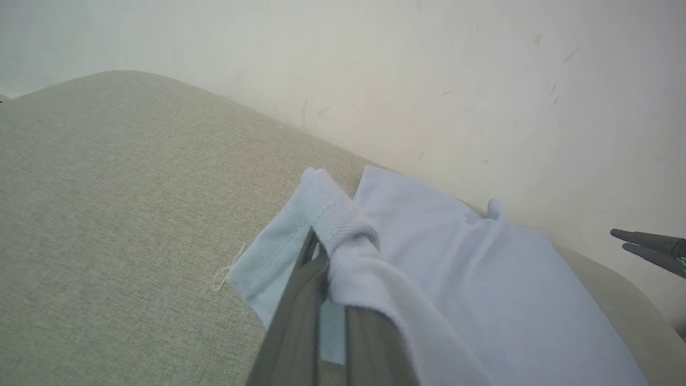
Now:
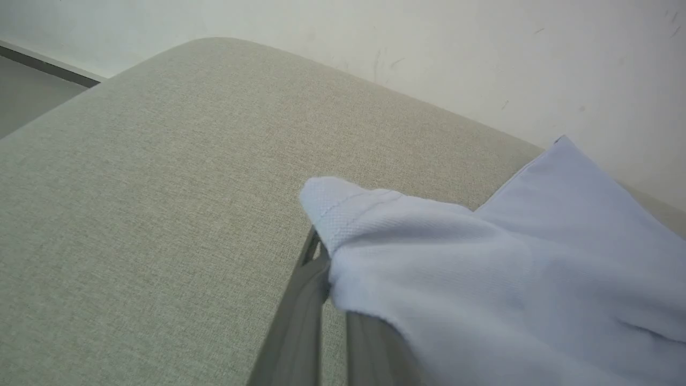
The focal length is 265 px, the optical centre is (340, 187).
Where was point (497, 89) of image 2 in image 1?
[414, 141]
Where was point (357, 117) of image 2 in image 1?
[266, 166]
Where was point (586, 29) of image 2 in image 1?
[484, 95]
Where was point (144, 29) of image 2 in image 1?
[59, 51]
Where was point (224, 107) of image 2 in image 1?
[112, 152]
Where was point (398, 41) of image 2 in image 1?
[324, 91]
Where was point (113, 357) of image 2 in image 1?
out of view
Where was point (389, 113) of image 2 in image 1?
[302, 163]
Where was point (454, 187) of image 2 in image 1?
hidden
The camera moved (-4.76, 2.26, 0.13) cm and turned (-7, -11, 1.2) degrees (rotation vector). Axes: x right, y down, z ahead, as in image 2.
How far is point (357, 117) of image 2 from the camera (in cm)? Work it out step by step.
In image 1: (266, 166)
Lens distortion: small
Without the rotation = (266, 166) rotated by (7, 11, -1.2) degrees = (317, 135)
Disparity in x = 317 - 357 = -40 px
Pixels from centre = 317 - 340 = -23 px
Depth = (focal length * move right - pixels from centre * move ahead) / disparity = (265 * (-4.76) - (-23) * 0.13) / (-40) = (-1261.4 - (-2.99)) / (-40) = -1258.41 / (-40) = 31.5 cm
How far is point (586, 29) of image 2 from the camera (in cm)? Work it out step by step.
In image 1: (484, 95)
Lens distortion: too large to triangulate
Depth by eye ~ 39.4 cm
